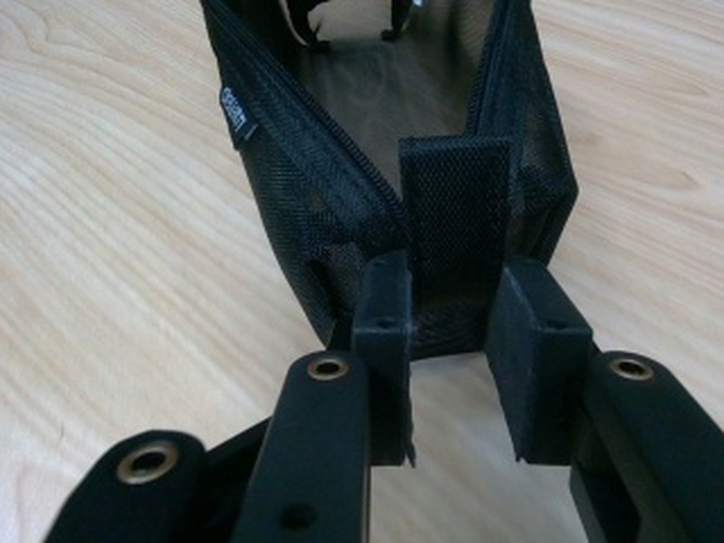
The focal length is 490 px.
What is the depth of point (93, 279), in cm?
17.5
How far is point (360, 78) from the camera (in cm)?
24.1
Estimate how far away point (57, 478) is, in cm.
13.3
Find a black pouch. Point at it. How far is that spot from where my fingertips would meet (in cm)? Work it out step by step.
Where the fingertips would meet: at (440, 299), depth ~ 11.2 cm
Black pouch: at (403, 118), depth ~ 21.8 cm
Forward = object depth - fingertip depth = 21.8 - 11.2 = 10.6 cm
Right of the fingertips ~ -0.8 cm
Down from the fingertips ~ -7.4 cm
Distance = sqrt(forward**2 + right**2 + down**2) = sqrt(10.6**2 + (-0.8)**2 + (-7.4)**2) = 13.0 cm
